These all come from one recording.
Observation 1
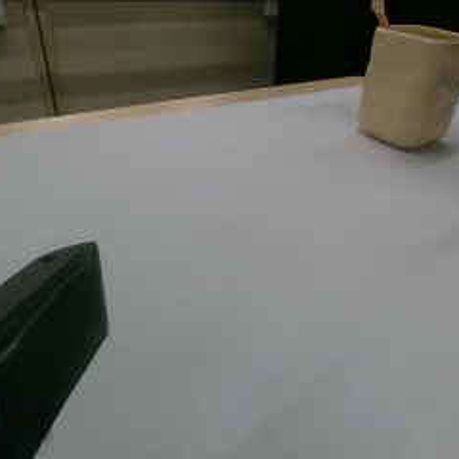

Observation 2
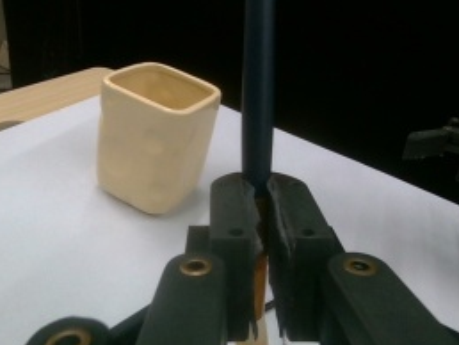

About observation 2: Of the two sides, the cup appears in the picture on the left.
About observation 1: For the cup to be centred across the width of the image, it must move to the left.
